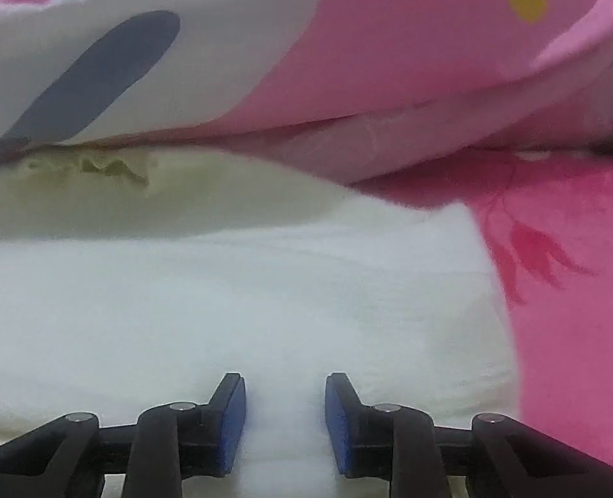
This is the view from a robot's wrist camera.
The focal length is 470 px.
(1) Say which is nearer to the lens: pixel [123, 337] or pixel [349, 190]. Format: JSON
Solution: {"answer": "pixel [123, 337]"}
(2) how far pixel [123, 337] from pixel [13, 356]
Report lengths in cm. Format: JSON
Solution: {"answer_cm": 4.7}
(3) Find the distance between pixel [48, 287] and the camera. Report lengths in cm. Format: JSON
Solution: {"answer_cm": 19.4}
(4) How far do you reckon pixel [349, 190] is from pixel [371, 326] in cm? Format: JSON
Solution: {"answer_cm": 13.2}
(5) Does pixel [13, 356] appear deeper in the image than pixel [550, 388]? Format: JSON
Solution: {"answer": false}
